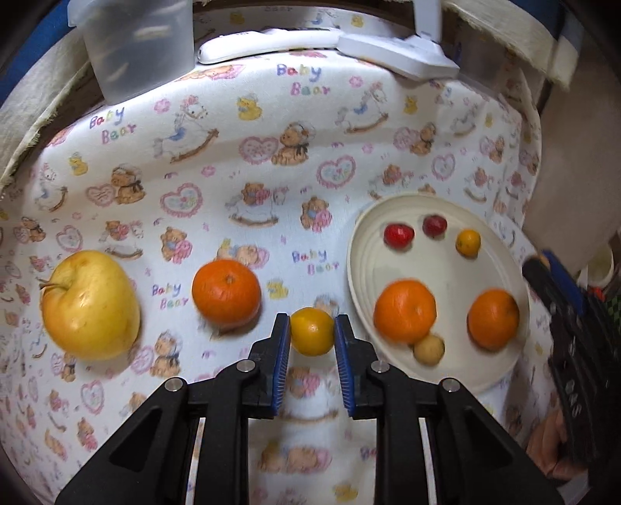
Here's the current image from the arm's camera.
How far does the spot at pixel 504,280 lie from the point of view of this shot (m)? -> about 0.186 m
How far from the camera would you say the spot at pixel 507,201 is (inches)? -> about 11.3 in
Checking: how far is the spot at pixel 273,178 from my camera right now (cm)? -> about 18.4 cm
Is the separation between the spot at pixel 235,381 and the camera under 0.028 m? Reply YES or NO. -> NO
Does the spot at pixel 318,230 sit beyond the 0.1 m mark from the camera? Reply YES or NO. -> YES
